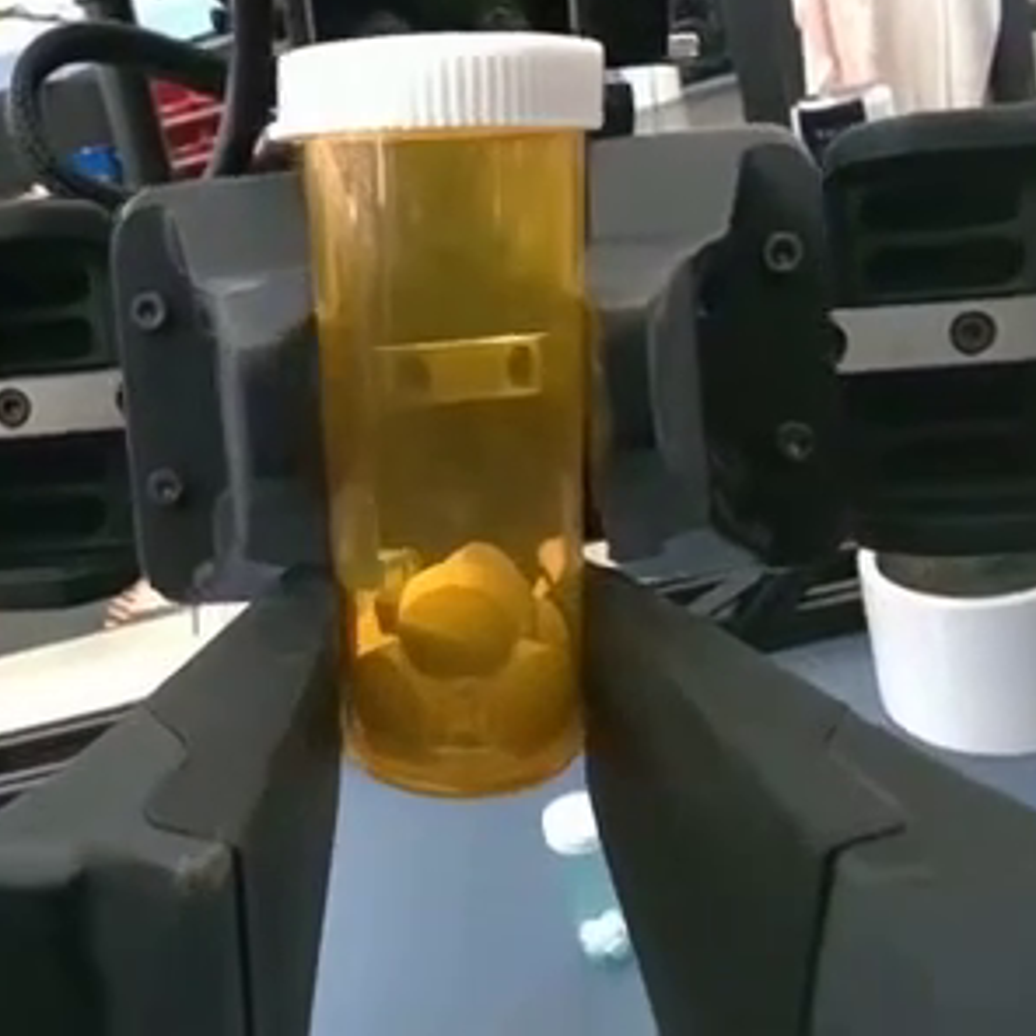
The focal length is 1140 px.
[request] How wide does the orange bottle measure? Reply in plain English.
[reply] Measured across, the orange bottle comes to 2.3 cm.
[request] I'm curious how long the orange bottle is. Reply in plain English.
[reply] The real-world length of the orange bottle comes to approximately 6.4 cm.
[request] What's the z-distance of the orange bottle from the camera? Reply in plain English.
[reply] The camera sees the orange bottle at a depth of 9.4 cm.
